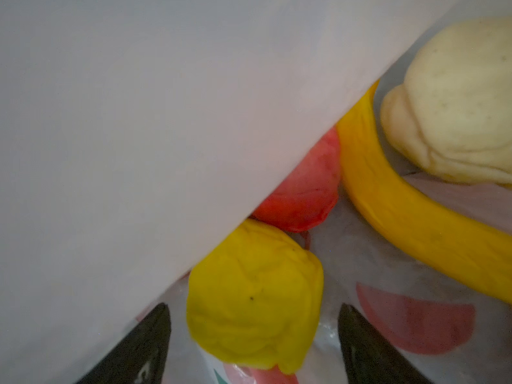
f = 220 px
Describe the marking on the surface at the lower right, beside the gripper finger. a red rounded wedge shape
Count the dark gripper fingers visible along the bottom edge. two
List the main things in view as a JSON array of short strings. ["white sheet or panel", "round yellow object", "red object", "yellow banana-shaped object", "cream bun-like object", "dark gripper fingers"]
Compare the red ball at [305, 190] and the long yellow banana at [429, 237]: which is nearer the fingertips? the red ball
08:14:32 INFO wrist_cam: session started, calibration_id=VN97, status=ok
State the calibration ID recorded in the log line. The calibration ID is VN97.
